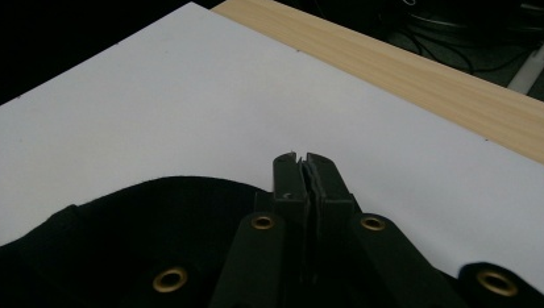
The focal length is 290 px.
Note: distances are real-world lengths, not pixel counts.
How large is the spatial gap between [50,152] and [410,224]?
0.318 metres

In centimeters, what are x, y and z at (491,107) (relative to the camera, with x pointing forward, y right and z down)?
(27.5, 21.3, -4.5)

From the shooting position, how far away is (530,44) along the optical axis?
126.1cm

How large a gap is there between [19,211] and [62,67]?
24.8cm

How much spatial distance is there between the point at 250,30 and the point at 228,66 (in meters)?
0.070

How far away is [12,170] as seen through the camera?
261mm

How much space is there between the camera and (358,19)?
47.72 inches

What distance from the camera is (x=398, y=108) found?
0.256m

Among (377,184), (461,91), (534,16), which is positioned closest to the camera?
(377,184)

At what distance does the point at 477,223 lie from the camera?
18.9 cm

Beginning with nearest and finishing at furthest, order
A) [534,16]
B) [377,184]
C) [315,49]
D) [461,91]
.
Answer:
[377,184] < [461,91] < [315,49] < [534,16]

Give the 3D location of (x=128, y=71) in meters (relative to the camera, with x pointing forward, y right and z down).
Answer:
(0.332, -0.167, -0.096)

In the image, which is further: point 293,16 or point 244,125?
point 293,16

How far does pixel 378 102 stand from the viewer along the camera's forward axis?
0.863ft

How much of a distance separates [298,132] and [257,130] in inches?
1.44

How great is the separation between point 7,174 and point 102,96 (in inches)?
4.37

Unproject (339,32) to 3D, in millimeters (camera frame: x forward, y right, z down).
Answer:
(373, 88, -159)

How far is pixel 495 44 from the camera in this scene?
130.9 cm

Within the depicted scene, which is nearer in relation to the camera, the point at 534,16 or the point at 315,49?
the point at 315,49

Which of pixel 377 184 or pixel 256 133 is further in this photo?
pixel 256 133

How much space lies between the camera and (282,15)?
412 mm

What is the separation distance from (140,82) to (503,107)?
14.74 inches

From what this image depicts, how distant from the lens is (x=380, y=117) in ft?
0.825
